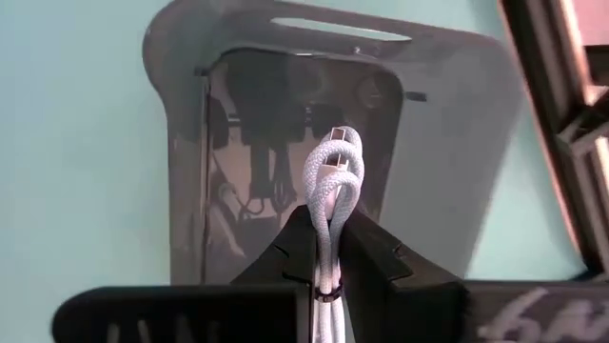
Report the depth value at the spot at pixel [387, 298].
approx. 0.059 m
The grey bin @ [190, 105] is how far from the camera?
approx. 0.179 m
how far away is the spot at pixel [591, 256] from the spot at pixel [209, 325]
approx. 0.324 m
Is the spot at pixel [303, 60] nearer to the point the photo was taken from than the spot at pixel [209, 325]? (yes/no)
no
